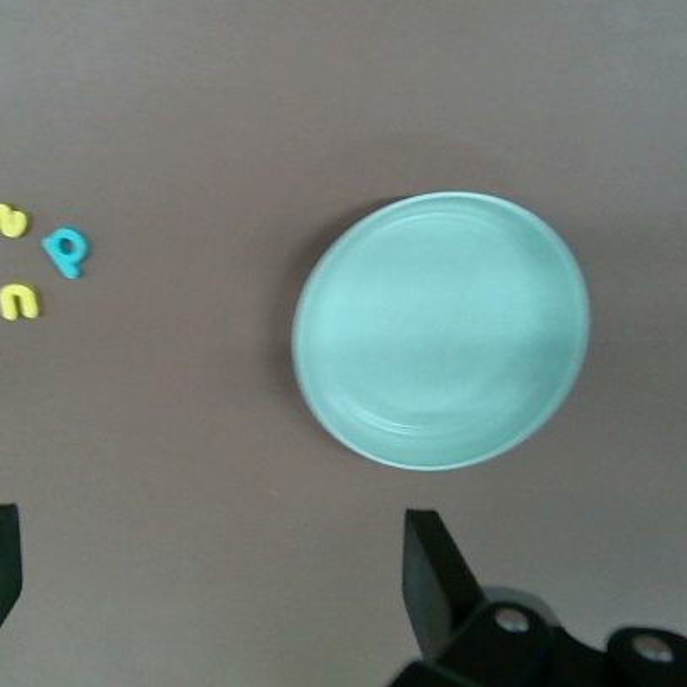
<question>Is the blue plate small enough across to fit a 140 millimetres opening?</question>
<answer>Nope.</answer>
